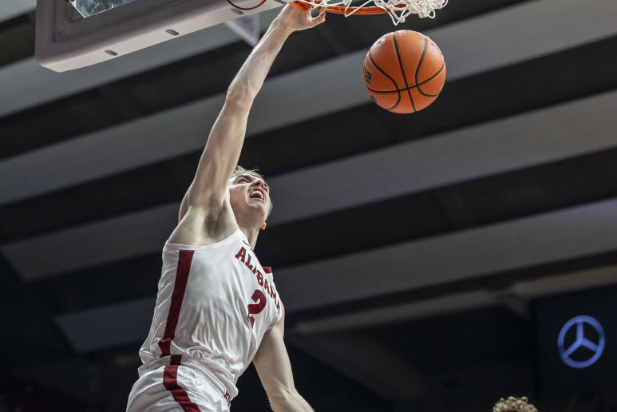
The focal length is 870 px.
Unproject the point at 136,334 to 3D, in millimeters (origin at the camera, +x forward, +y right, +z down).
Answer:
(12695, -2499, 1877)

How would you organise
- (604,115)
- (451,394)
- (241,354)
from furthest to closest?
(451,394) → (604,115) → (241,354)

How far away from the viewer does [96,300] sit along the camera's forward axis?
42.0 feet

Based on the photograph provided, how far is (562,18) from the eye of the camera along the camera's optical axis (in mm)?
8214

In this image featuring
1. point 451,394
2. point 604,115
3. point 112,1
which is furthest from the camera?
point 451,394

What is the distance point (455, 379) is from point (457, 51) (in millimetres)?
6324

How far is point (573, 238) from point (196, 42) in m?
4.65

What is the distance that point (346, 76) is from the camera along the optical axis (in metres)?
9.12

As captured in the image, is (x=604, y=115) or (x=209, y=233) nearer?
(x=209, y=233)

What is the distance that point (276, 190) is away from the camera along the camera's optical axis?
1059 centimetres

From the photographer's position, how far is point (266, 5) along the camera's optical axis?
306cm

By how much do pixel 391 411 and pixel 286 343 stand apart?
2.23 meters

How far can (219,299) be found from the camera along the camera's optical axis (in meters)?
2.52

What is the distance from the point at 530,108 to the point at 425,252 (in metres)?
2.31

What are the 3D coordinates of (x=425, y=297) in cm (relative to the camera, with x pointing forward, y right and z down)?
(1146, 152, 119)

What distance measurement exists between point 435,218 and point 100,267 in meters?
4.95

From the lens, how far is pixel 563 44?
8.45m

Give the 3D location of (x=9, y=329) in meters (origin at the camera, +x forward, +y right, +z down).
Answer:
(13.67, -4.70, 1.94)

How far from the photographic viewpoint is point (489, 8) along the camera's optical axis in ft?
27.6

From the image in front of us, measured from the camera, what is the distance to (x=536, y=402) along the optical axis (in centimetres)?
1202

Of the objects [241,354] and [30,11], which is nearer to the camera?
[241,354]

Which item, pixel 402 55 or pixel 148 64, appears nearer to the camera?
pixel 402 55

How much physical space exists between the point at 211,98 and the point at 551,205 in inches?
157
